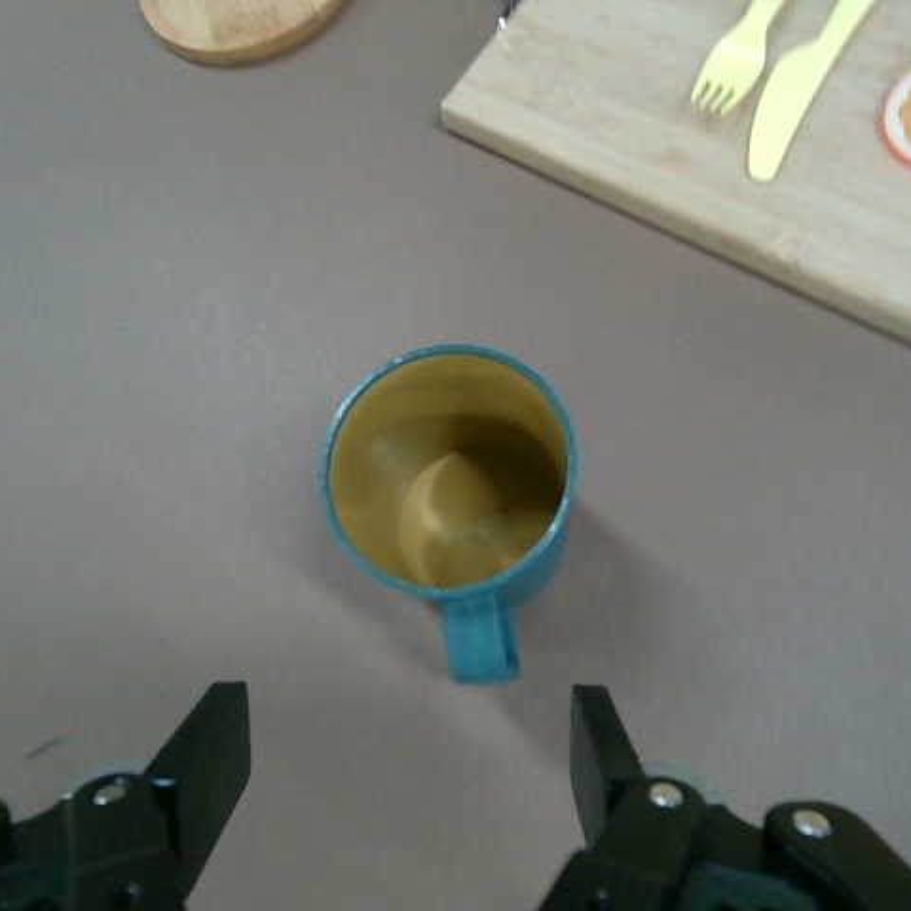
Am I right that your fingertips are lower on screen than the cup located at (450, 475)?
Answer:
yes
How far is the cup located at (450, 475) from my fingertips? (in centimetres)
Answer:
17.6
